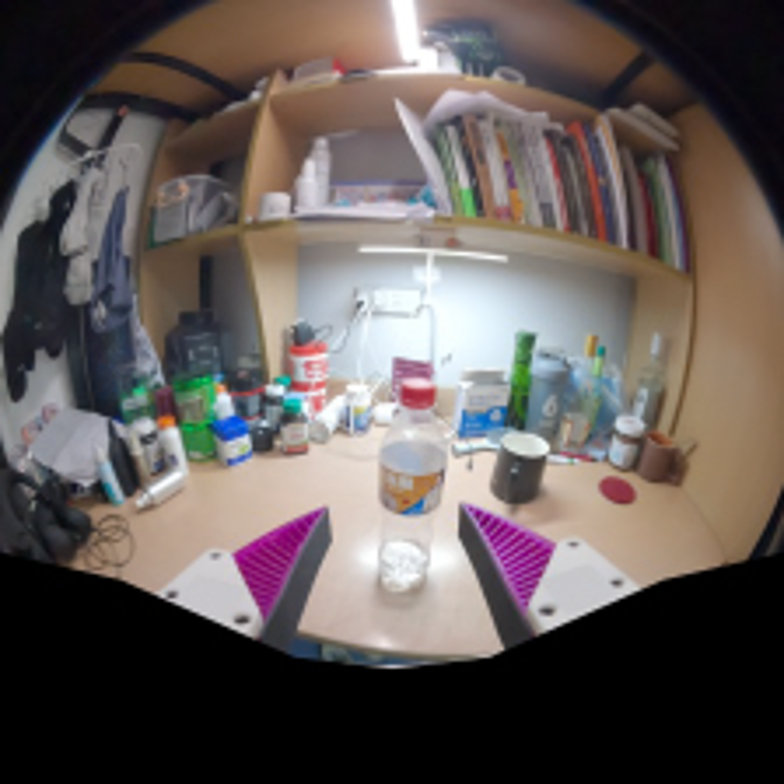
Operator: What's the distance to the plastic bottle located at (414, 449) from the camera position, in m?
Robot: 0.256 m
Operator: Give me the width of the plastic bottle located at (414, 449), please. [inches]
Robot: 2.3 in
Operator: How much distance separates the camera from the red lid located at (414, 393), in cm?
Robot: 26.0 cm
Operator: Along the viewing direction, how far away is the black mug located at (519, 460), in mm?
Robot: 465 mm
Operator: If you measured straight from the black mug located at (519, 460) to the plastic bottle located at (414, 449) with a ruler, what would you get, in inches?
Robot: 11.4 in
